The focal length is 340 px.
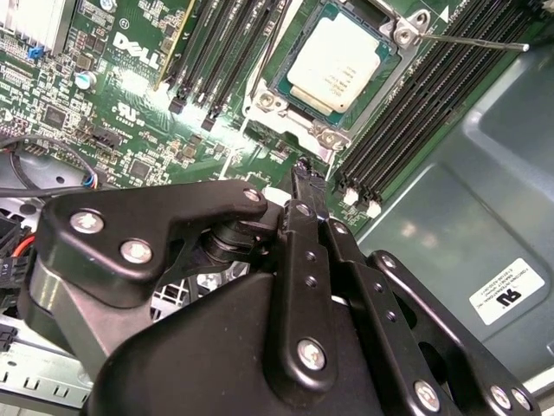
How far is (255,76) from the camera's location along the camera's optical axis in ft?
0.659

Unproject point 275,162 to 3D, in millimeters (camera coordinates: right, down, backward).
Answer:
(0, -30, -233)

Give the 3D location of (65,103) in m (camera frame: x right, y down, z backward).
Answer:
(-0.129, -0.063, -0.207)

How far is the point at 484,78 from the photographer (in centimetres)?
20.6

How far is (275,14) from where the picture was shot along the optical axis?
18.4 centimetres

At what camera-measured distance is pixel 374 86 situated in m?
0.207

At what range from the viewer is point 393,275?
0.114m

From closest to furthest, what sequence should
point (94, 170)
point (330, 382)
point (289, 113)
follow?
1. point (330, 382)
2. point (289, 113)
3. point (94, 170)

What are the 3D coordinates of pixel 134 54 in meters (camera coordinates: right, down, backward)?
(-0.081, -0.087, -0.194)

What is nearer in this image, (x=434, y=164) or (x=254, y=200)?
(x=254, y=200)

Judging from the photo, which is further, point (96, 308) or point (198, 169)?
point (198, 169)

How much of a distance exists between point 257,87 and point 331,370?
17.2 cm

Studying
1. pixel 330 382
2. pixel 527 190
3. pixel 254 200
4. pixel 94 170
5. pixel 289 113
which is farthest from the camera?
pixel 94 170

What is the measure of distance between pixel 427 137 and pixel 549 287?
0.389 feet

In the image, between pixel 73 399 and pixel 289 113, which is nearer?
pixel 289 113

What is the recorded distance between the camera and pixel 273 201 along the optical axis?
140 millimetres

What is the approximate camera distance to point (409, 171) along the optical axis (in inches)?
9.32

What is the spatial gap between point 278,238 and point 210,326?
4.7 cm

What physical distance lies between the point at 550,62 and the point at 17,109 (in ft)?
1.019

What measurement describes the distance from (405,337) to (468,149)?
0.165 m

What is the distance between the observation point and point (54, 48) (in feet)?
0.607

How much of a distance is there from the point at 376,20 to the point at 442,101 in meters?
0.066

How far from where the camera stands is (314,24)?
18.3 cm
